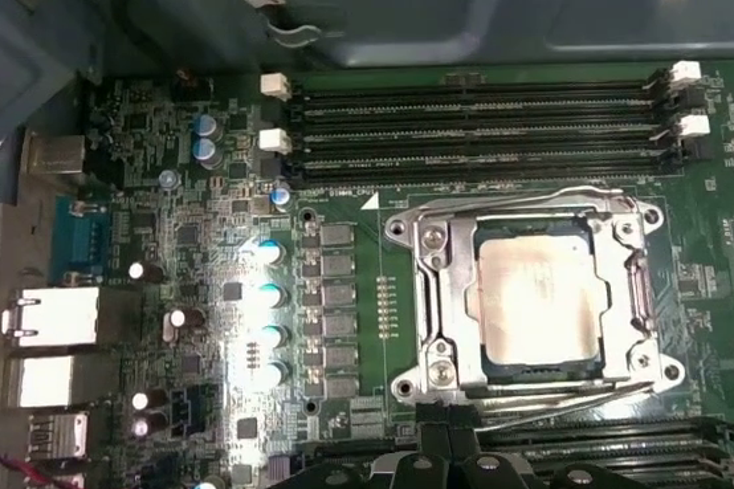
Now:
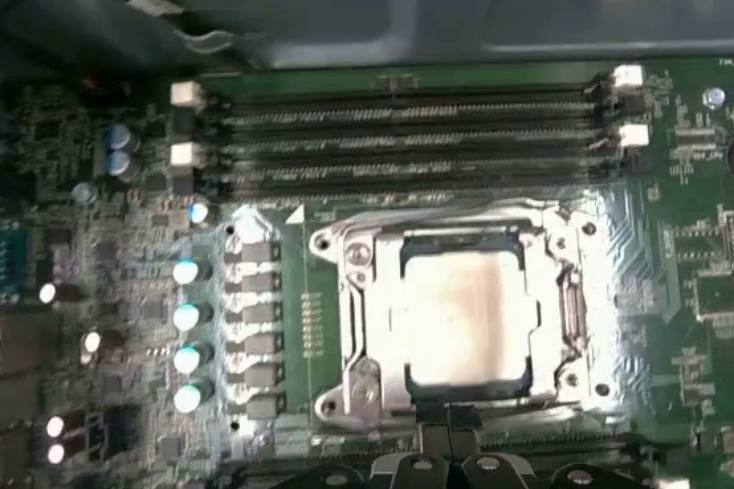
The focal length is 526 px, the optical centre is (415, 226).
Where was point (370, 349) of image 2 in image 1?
[446, 330]
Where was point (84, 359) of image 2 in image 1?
[165, 338]
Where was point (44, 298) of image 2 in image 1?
[134, 275]
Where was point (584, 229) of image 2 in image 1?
[648, 217]
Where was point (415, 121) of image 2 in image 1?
[484, 114]
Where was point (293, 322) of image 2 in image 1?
[369, 305]
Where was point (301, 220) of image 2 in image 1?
[376, 207]
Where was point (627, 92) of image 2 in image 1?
[686, 85]
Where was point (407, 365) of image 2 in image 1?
[482, 345]
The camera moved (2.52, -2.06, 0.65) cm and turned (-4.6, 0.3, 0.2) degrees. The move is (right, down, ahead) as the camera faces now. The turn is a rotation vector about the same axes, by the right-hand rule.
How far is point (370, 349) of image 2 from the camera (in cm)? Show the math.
Match in image 1: (446, 330)
Lens distortion: small
With the camera's turn undone = (446, 330) rotated by (4.6, -0.3, -0.2) degrees = (443, 287)
Shift in x = 443 − 370 = 73 px
Pixels from centre = 443 − 415 = 28 px
Depth = (focal length × move right − pixels from centre × move ahead) / shift = (526 × 2.52 − 28 × 0.65) / 73 = (1325.52 − 18.2) / 73 = 1307.32 / 73 = 17.9 cm
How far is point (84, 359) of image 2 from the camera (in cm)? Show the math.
Match in image 1: (165, 338)
Lens distortion: small
With the camera's turn undone = (165, 338) rotated by (4.6, -0.3, -0.2) degrees = (165, 296)
Shift in x = 165 − 84 = 81 px
Pixels from centre = 165 − 415 = -250 px
Depth = (focal length × move right − pixels from centre × move ahead) / shift = (526 × 2.52 − (-250) × 0.65) / 81 = (1325.52 − (-162.5)) / 81 = 1488.02 / 81 = 18.4 cm
